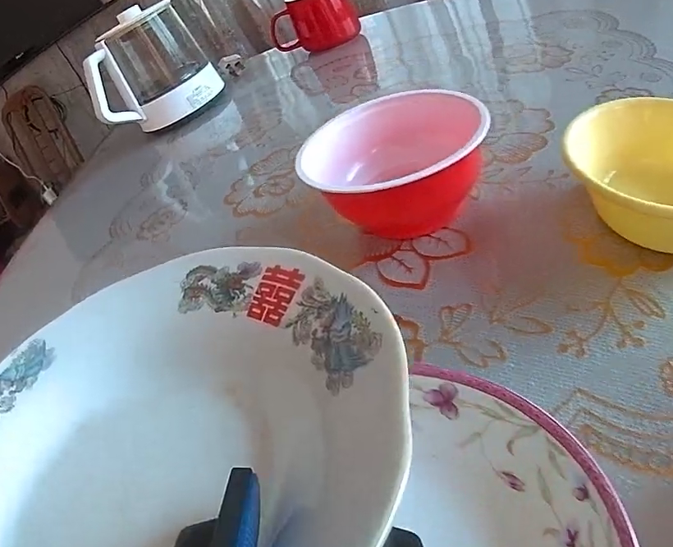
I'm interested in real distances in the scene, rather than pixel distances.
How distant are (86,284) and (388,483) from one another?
40.5 cm

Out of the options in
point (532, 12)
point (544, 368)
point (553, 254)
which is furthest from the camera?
point (532, 12)

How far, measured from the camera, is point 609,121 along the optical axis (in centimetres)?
25.2

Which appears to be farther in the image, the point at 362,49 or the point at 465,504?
the point at 362,49

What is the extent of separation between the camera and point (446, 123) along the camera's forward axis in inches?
11.86

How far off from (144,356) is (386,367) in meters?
0.11

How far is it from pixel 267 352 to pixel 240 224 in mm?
235

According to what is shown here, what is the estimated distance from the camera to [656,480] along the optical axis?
5.76 inches

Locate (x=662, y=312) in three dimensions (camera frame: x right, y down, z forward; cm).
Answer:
(15.0, 1.2, 19.7)

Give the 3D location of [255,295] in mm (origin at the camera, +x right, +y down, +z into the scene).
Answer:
(-28, 7, 171)

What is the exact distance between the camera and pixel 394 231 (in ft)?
0.94

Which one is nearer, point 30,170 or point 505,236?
point 505,236

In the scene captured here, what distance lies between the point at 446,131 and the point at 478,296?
11.6 cm

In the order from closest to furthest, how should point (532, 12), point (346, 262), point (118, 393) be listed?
point (118, 393)
point (346, 262)
point (532, 12)

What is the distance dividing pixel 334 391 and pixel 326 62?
579 millimetres

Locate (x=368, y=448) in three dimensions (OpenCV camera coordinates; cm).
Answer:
(0.7, 3.7, 10.2)

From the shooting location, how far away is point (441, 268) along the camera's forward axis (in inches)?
10.53

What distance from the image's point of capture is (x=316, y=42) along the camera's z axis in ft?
2.15

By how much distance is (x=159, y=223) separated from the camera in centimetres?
44.1

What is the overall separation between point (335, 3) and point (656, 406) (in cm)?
63.1

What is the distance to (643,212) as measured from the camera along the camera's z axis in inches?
7.77

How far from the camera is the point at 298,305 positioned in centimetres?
15.7
